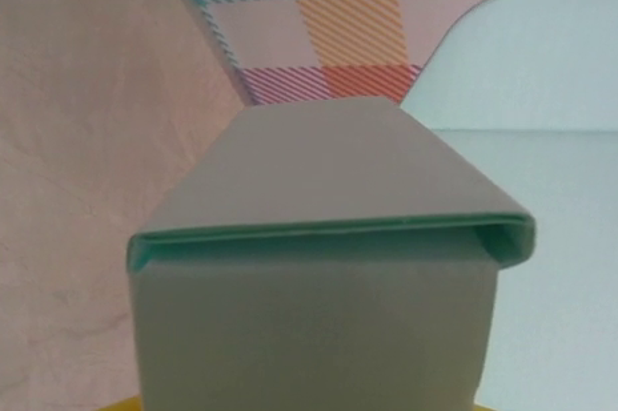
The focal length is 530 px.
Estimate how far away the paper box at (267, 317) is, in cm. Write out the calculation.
Real size ≈ 3.9 cm
Edges: (135, 317), (490, 317)
Apparent size = 490 - 135 = 355 px
Depth = focal length × real size / apparent size = 530 × 3.9 / 355 = 5.8 cm
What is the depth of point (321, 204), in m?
0.06
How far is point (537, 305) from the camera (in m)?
0.18
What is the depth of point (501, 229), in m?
0.06
